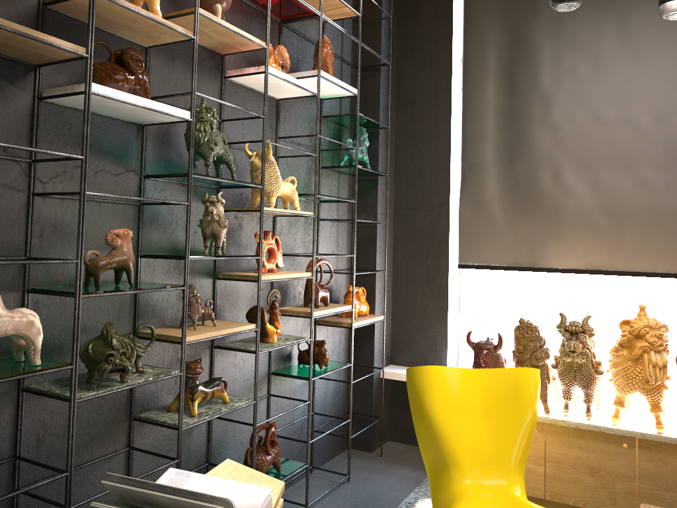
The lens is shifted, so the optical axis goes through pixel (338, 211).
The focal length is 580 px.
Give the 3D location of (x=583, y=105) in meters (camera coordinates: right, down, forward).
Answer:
(1.61, -0.70, 3.83)

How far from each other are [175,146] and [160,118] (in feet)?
1.08

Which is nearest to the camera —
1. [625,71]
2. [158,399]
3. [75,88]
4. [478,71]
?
[75,88]

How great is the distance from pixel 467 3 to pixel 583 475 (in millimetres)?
3167

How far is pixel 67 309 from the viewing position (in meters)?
2.16

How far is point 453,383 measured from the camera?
9.13 feet

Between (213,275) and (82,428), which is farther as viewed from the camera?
(213,275)

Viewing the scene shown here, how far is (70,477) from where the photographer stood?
6.12 ft

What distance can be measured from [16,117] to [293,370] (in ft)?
6.65

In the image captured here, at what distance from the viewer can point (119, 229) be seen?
220cm

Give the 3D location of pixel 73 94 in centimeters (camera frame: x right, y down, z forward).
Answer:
(-89, -39, 196)

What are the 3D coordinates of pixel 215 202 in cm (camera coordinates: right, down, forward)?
(-53, -4, 253)

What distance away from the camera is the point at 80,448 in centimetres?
221

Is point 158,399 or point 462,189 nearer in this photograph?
point 158,399

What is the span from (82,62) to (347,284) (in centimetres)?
245

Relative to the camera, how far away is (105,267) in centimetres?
209

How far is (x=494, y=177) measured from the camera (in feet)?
13.4

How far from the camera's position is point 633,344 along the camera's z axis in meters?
3.02

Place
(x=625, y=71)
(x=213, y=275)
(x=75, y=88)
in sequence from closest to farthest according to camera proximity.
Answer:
(x=75, y=88) < (x=213, y=275) < (x=625, y=71)

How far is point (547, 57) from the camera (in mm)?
3942

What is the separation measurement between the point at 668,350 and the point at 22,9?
10.7 ft

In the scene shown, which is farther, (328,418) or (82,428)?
(328,418)

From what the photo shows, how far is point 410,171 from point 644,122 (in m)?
1.57
